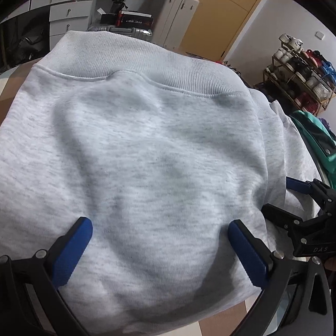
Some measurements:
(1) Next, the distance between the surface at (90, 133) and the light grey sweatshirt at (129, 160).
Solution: around 4.0 centimeters
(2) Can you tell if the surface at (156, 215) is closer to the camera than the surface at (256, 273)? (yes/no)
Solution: no
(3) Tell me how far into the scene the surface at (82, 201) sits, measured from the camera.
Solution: around 10.2 centimeters
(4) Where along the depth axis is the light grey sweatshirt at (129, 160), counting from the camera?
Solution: around 11.7 centimeters
